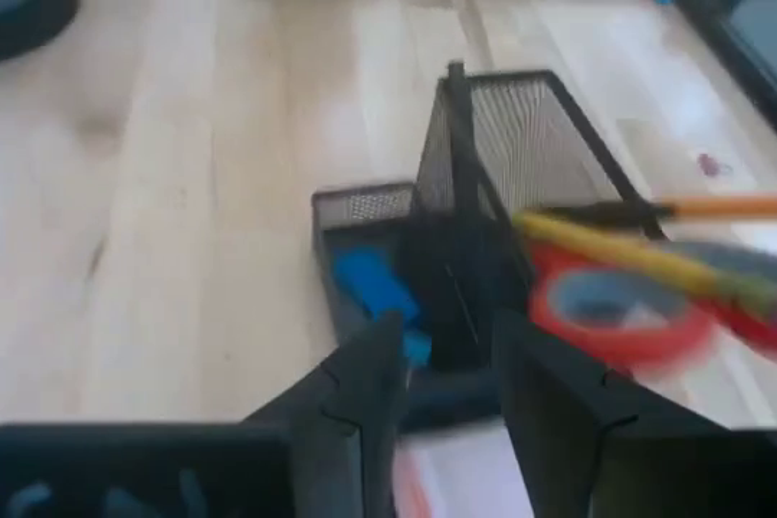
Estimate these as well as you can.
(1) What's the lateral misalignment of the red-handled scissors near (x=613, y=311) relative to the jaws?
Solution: Something like 4.2 cm right.
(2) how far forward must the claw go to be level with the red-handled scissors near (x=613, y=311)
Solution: Close to 1.0 cm.
